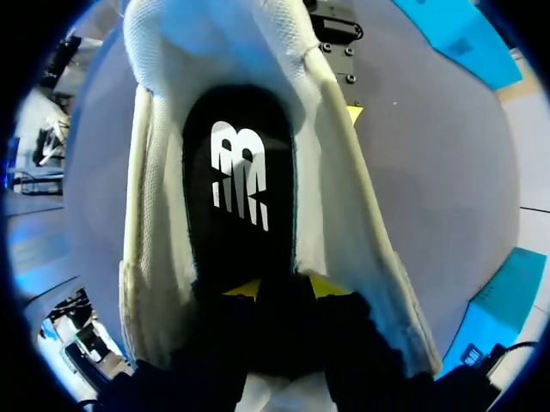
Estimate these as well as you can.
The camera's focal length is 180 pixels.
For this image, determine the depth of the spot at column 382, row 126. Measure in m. Its depth is about 0.126 metres.
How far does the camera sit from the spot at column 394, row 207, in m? Its depth is about 0.132 metres.
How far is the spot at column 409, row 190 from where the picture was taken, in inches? It's about 5.2 inches away.
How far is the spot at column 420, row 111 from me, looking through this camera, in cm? It's about 12.5 centimetres away.
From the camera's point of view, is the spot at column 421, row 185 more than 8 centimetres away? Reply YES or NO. YES
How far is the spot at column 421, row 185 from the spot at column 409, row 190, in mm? Roughly 17 millimetres.
